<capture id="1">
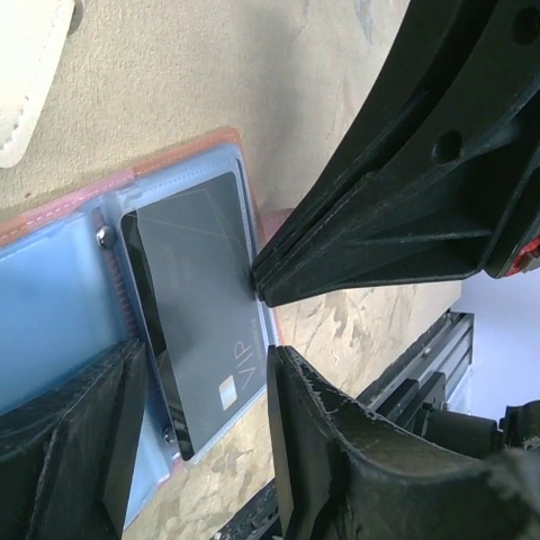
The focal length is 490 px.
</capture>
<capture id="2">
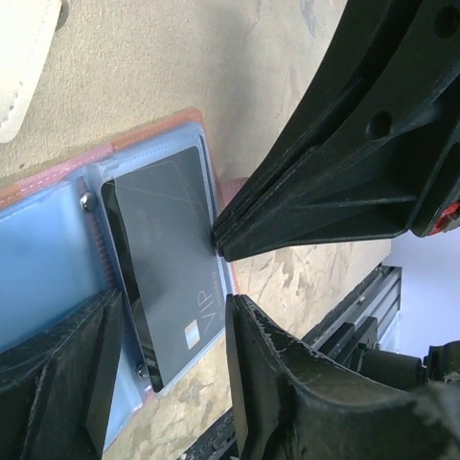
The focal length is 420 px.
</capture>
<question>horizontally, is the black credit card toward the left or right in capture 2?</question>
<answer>left</answer>
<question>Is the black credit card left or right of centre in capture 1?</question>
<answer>left</answer>
